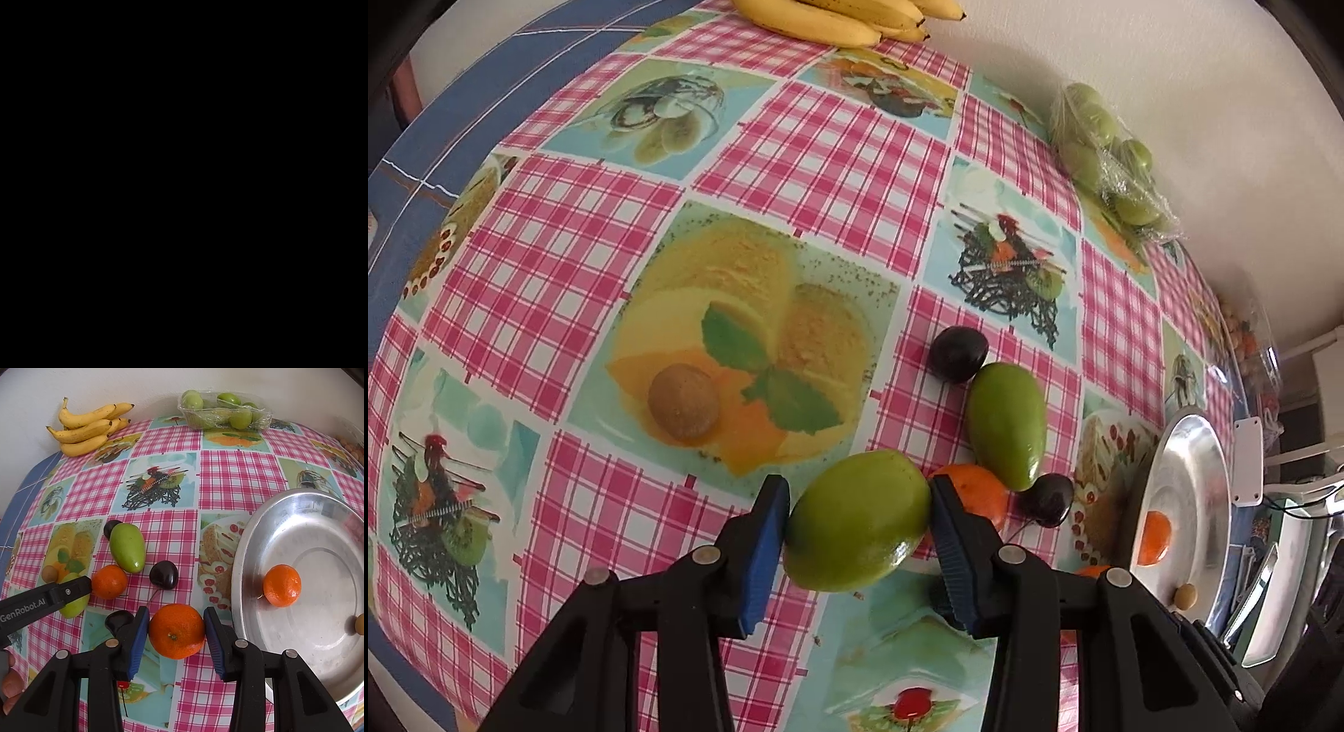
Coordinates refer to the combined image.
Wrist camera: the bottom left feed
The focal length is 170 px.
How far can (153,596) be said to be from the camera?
16.4 cm

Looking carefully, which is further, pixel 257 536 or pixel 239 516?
pixel 239 516

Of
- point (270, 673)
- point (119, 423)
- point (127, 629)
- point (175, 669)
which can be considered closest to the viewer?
point (270, 673)

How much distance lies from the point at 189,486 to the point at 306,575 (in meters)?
0.177

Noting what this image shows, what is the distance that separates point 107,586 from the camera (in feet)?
0.484

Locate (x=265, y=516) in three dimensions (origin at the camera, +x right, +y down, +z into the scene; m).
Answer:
(0.079, -0.033, 0.147)

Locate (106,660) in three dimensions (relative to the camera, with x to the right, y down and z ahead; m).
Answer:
(-0.033, 0.048, 0.059)

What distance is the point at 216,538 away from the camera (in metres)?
0.179

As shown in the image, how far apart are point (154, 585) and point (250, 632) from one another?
9.6 centimetres

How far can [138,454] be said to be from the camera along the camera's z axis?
26.9 centimetres

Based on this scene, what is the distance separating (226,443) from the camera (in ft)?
0.809

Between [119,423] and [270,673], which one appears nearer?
[270,673]

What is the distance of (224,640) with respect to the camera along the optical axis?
0.258 feet

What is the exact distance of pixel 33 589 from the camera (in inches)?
2.79

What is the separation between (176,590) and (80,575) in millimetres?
127

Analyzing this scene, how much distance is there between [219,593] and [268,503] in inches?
3.95

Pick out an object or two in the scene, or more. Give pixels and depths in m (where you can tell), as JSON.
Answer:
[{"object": "checked tablecloth", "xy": [227, 479], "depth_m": 0.211}, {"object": "steel tray", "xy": [319, 507]}, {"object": "tangerine", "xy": [176, 631], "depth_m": 0.099}, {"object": "white wall", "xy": [17, 409]}]

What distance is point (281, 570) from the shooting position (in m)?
0.126
